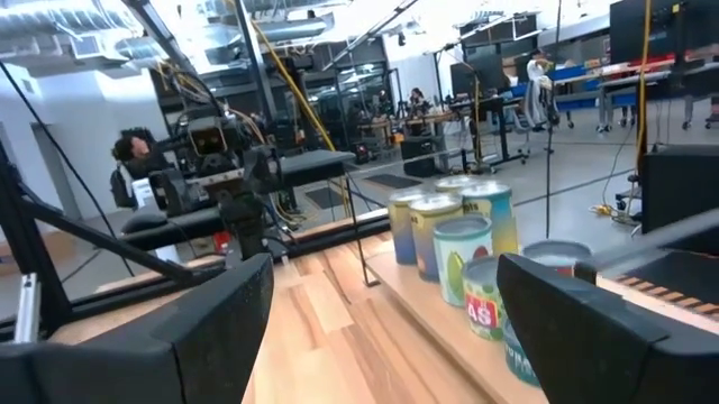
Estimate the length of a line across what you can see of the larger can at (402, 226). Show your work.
Physical span ≈ 10.5 cm
Endpoints: (397, 261), (409, 189)
Span in the image = √((409 - 397)² + (261 - 189)²) = 73 px
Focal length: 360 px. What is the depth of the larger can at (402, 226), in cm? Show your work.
Depth = focal length × physical span / span in the image = 360 × 10.5 / 73 = 51.8 cm
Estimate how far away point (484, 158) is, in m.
4.620
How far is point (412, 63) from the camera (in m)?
4.606
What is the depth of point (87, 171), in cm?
478.9
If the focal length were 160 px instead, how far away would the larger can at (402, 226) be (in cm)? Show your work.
Depth = focal length × physical span / span in the image = 160 × 10.5 / 73 = 23.0 cm
